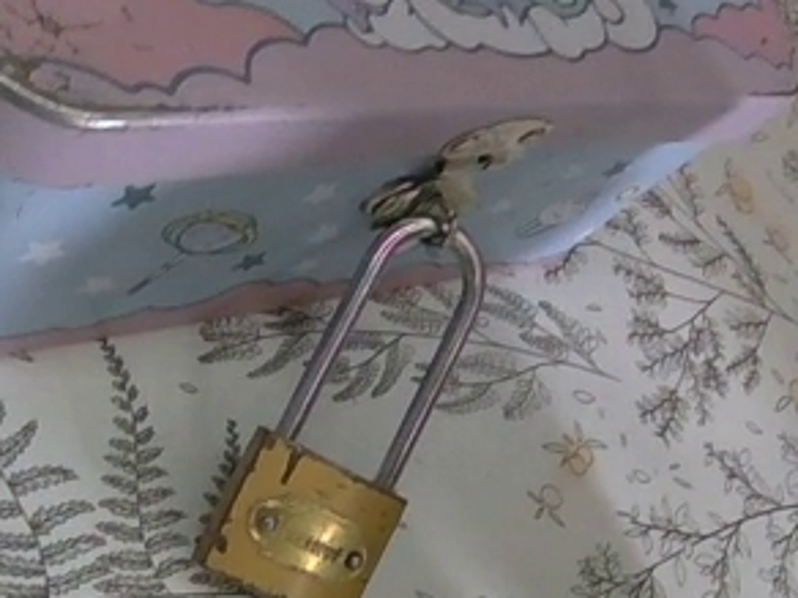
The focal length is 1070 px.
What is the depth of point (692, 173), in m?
0.318
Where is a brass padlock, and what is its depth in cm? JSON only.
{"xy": [301, 531], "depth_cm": 18.1}
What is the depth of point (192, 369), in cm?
20.2
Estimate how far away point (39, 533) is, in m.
0.175
